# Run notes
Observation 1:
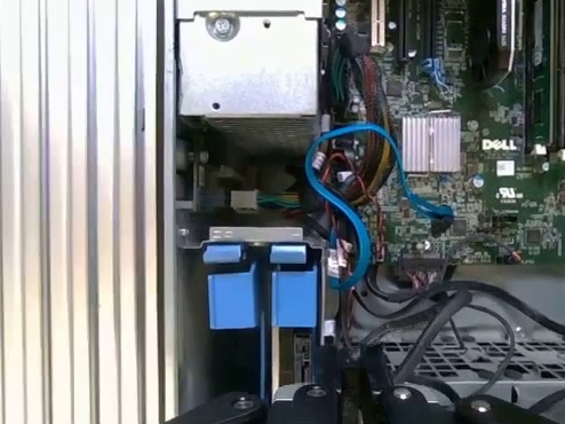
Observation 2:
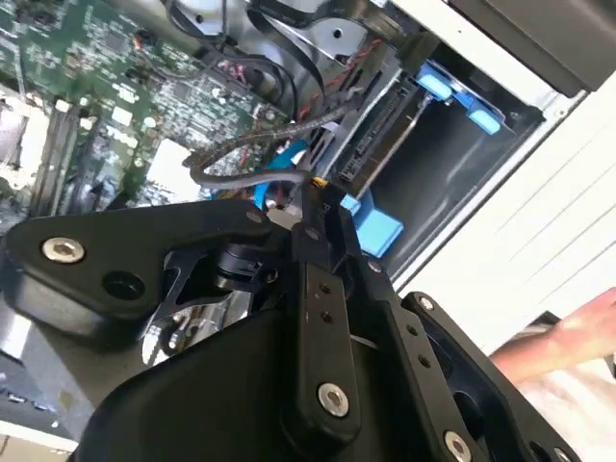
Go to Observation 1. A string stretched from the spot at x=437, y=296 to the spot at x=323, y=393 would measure 9.5 inches.
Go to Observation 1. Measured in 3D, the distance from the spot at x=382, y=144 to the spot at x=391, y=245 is 3.0 inches.
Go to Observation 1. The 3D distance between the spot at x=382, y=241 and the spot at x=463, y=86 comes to 5.2 inches.
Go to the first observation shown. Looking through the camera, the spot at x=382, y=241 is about 13.2 inches away.
